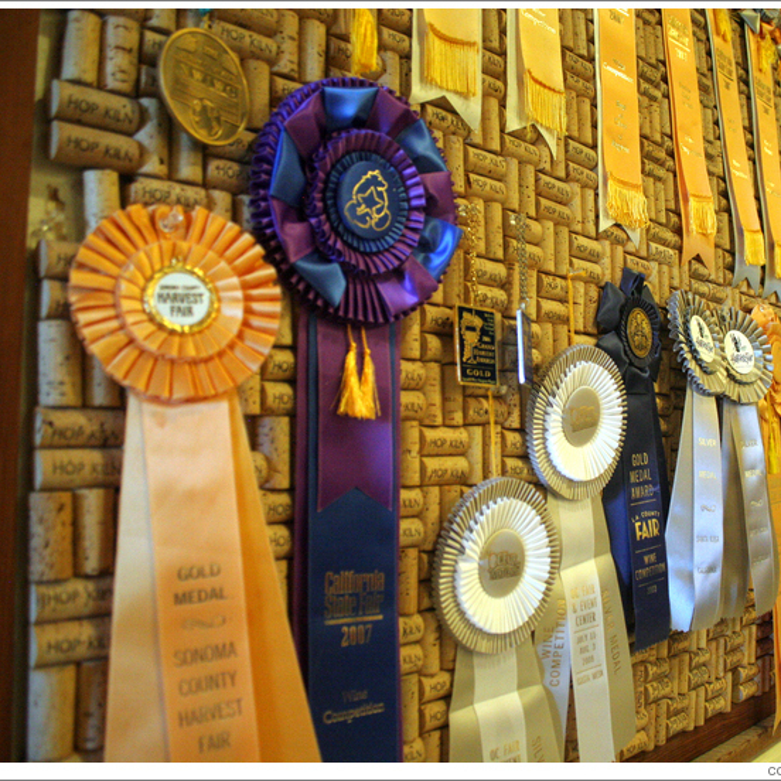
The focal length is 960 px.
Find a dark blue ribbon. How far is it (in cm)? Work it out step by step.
Pixel: (637, 478)
Edges: (626, 269), (648, 645)
Apparent size = sqrt((648 - 626)**2 + (645 - 269)**2) = 377 px
Real size ~ 32.5 cm
Depth = focal length * real size / apparent size = 960 * 32.5 / 377 = 82.8 cm
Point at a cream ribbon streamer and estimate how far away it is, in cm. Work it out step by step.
Pixel: (435, 91)
Edges: (420, 9), (474, 129)
Apparent size = sqrt((474 - 420)**2 + (129 - 9)**2) = 132 px
Real size ~ 9.4 cm
Depth = focal length * real size / apparent size = 960 * 9.4 / 132 = 68.4 cm
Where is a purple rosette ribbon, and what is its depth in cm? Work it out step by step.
Pixel: (347, 452)
Edges: (347, 757), (353, 78)
Apparent size = sqrt((353 - 347)**2 + (757 - 78)**2) = 679 px
Real size ~ 41.6 cm
Depth = focal length * real size / apparent size = 960 * 41.6 / 679 = 58.8 cm
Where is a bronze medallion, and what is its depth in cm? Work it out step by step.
Pixel: (204, 87)
Edges: (180, 30), (228, 143)
Apparent size = sqrt((228 - 180)**2 + (143 - 30)**2) = 123 px
Real size ~ 7.1 cm
Depth = focal length * real size / apparent size = 960 * 7.1 / 123 = 55.4 cm
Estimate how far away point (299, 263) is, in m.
0.567
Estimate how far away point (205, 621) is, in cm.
50.4
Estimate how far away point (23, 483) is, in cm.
48.9
